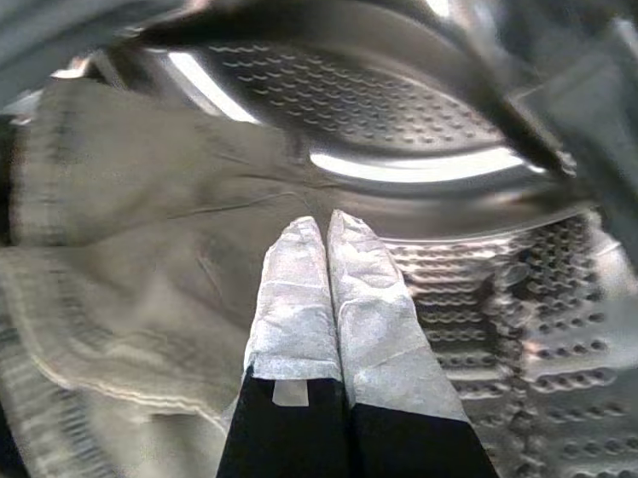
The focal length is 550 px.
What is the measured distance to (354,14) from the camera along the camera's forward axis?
0.415 metres

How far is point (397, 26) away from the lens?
0.415 m

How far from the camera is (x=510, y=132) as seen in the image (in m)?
0.428

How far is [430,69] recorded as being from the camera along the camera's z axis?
1.404ft

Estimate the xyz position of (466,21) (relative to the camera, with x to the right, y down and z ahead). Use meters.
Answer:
(0.104, -0.155, 0.404)

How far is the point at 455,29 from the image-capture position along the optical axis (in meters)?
0.408

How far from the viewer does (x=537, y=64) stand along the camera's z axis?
15.80 inches

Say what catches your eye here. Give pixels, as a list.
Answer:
- perforated drum [497, 303]
- clothes [131, 286]

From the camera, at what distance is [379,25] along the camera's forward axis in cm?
41.6

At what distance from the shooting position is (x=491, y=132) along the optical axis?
1.428 ft
